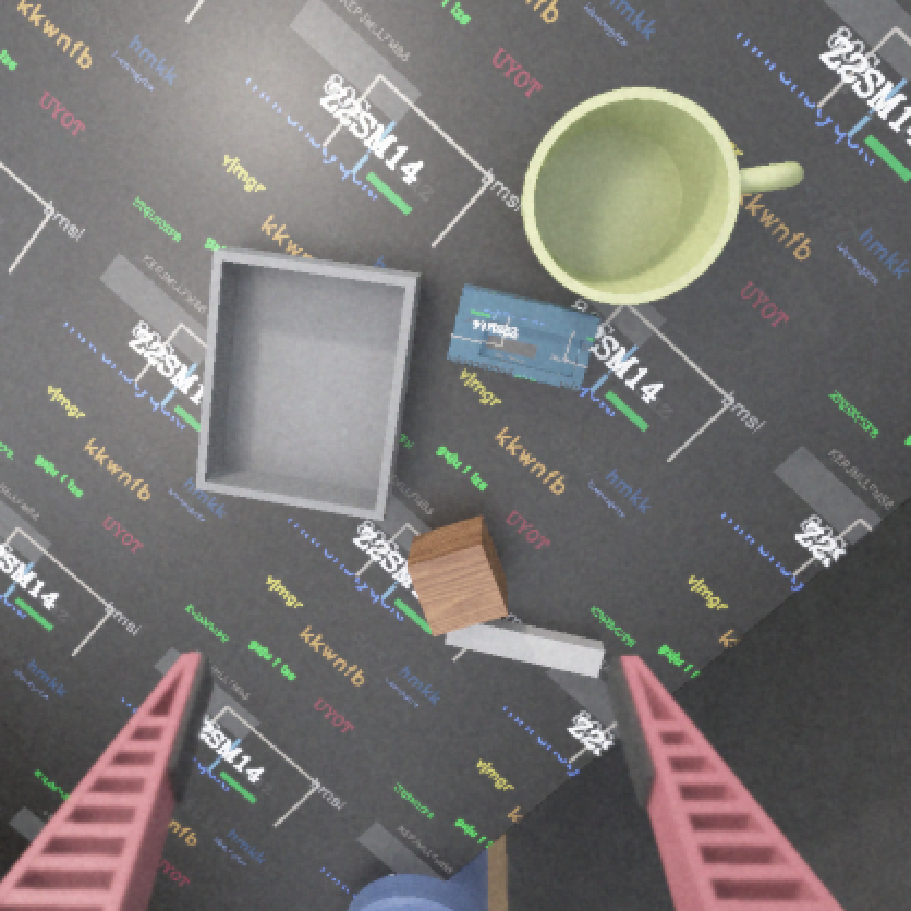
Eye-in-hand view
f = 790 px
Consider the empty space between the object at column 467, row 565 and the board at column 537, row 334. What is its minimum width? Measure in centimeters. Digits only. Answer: 8
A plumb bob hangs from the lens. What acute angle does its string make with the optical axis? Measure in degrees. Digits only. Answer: 17
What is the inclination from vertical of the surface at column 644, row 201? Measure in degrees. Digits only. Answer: 90
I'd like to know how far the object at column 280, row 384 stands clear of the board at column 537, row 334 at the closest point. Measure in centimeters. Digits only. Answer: 2
